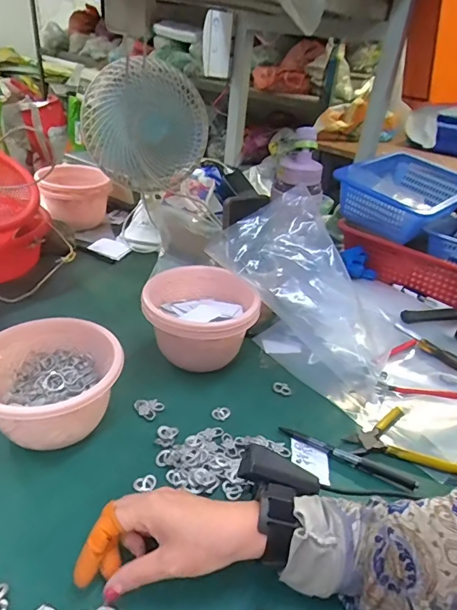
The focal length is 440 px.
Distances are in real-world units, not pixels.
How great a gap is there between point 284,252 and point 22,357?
34.6 cm

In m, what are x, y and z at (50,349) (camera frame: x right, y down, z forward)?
(-0.210, 0.052, 0.515)

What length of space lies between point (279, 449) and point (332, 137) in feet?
6.552

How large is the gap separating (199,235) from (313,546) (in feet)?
1.980

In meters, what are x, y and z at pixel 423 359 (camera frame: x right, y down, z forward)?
(0.289, 0.081, 0.648)

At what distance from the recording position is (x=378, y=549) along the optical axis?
339 millimetres

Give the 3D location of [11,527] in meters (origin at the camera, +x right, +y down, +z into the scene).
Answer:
(-0.192, 0.196, 0.387)

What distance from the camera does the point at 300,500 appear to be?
36.2 cm

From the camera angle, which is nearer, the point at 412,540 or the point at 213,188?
the point at 412,540

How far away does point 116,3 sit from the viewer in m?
0.542

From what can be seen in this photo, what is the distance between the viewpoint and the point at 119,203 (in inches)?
39.39

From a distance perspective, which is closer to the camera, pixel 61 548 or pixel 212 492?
pixel 61 548

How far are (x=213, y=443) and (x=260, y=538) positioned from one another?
0.152m

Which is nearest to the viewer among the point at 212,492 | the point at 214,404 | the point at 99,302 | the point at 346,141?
the point at 212,492

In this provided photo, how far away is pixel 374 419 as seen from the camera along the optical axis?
541 mm

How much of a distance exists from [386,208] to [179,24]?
7.292 feet

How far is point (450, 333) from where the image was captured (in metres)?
0.715

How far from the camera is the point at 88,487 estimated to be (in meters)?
0.430

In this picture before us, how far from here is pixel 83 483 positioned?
433 millimetres

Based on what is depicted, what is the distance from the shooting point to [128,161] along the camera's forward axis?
0.769m

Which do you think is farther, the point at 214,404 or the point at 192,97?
the point at 192,97

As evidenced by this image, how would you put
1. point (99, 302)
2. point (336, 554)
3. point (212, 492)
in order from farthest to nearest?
point (99, 302), point (212, 492), point (336, 554)

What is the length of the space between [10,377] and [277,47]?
2.165 m
